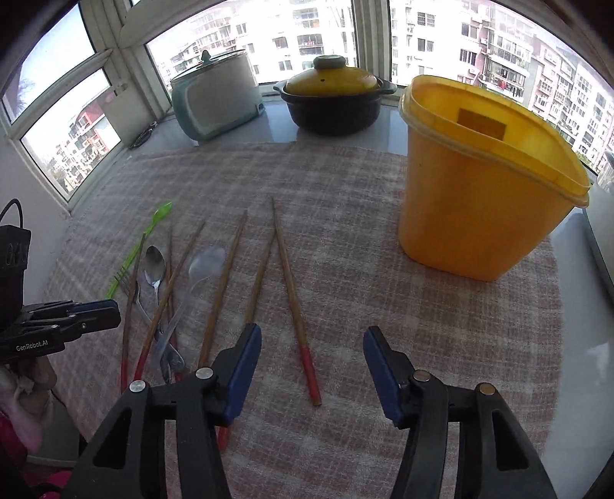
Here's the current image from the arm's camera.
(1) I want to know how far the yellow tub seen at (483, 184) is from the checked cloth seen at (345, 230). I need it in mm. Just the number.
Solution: 148
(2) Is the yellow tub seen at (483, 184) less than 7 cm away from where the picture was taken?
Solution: No
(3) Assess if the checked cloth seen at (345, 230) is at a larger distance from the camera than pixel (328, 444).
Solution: Yes
